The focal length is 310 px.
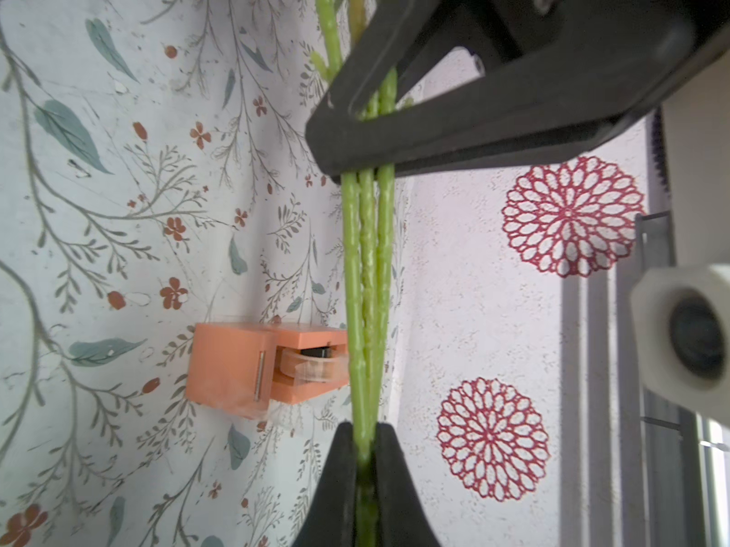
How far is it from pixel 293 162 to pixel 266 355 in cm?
17.2

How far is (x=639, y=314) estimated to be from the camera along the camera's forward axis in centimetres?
8.6

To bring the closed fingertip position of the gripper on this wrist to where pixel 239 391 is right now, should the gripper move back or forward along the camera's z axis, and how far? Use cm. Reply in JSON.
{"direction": "forward", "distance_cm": 7.7}

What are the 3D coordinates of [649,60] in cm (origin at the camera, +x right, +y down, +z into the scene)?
(5.2, -3.7, 5.5)

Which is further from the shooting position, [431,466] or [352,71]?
[431,466]

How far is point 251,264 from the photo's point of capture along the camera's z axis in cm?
23.7

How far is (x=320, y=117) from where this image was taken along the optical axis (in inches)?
3.45

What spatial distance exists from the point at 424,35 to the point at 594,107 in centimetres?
5.3

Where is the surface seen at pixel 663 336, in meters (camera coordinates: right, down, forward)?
(0.078, 0.015, 0.079)

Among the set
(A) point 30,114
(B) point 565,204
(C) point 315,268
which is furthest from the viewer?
(B) point 565,204

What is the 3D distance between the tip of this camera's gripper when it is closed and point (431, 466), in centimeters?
52.3

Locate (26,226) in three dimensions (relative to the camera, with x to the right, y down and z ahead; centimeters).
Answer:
(-13.9, -1.8, 12.5)

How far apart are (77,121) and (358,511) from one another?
186mm

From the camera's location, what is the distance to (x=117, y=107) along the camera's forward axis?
0.495ft

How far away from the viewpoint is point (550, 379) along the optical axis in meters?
0.49

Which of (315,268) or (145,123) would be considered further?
(315,268)

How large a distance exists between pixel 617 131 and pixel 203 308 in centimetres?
21.8

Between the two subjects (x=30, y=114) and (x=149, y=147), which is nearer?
(x=30, y=114)

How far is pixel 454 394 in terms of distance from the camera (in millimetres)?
544

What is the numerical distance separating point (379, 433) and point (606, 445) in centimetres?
53.5

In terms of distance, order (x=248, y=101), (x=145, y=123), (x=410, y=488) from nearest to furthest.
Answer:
(x=410, y=488), (x=145, y=123), (x=248, y=101)

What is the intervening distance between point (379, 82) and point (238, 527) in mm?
296

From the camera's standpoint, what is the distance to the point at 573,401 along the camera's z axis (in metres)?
0.47

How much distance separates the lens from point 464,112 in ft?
0.24

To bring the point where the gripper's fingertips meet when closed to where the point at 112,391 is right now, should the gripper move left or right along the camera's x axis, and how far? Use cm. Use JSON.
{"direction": "left", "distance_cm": 12.9}

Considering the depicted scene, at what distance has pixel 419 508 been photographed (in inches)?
2.51

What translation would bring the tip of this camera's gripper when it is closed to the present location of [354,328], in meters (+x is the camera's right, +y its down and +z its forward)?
(-0.005, -0.031, 0.009)
